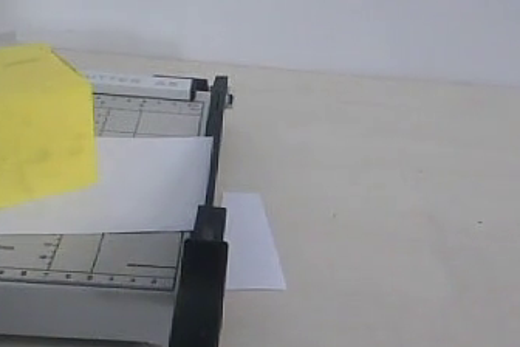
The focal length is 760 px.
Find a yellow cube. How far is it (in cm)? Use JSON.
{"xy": [16, 103], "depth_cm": 37.4}
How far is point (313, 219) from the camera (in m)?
0.490
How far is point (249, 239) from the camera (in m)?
0.464
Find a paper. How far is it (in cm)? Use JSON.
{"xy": [150, 188], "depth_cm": 43.1}
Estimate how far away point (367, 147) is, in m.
0.575
